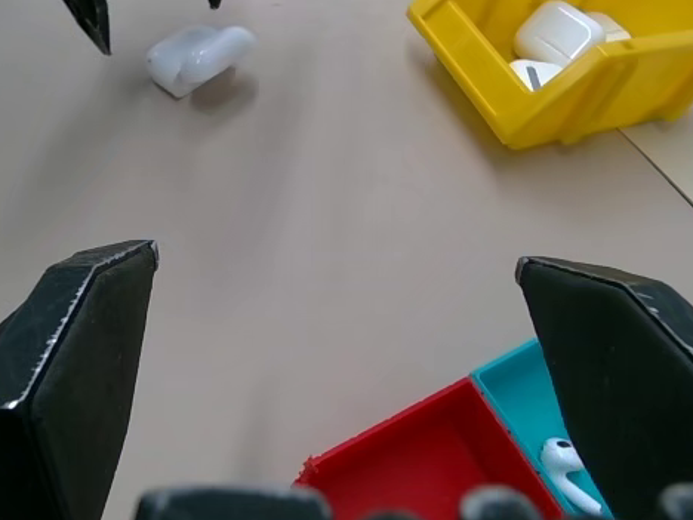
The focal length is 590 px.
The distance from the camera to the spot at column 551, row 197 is 0.321 m.
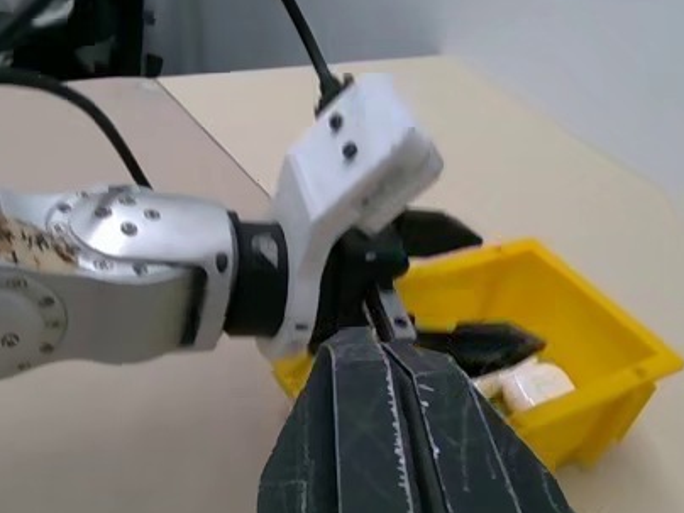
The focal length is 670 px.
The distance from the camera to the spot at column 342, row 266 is 0.254 m.
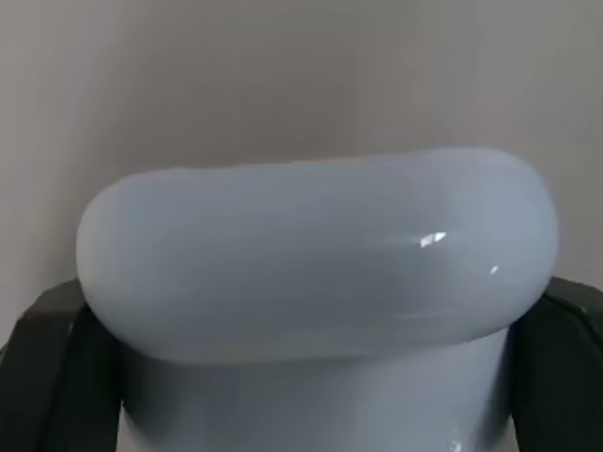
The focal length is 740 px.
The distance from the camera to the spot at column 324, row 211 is 0.072 m.
